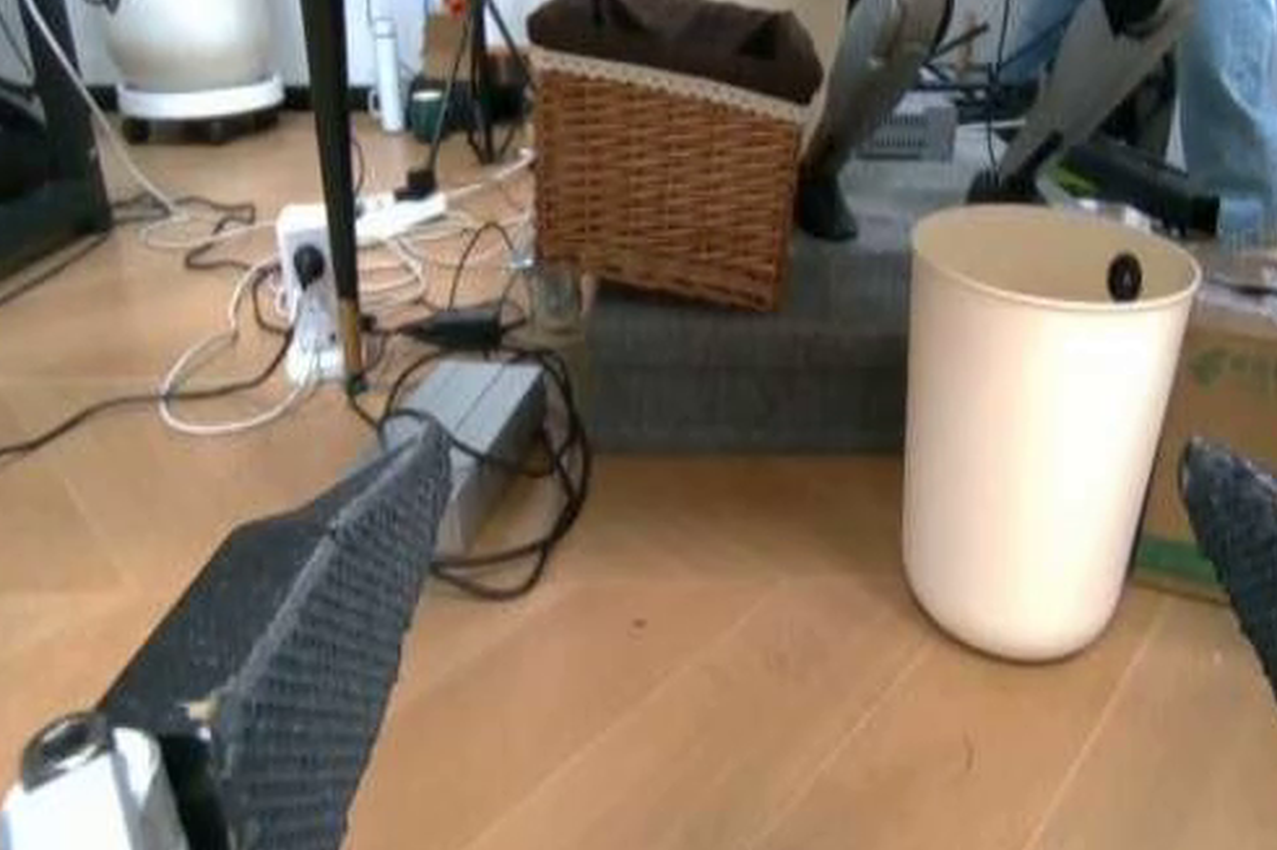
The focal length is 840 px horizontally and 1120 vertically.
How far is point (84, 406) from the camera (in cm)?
105.6
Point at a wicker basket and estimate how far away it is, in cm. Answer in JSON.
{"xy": [664, 178], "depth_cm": 95.2}
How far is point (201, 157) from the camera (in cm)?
211.4
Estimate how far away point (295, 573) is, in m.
0.085
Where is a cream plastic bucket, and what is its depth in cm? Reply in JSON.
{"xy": [1039, 373], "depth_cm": 61.5}
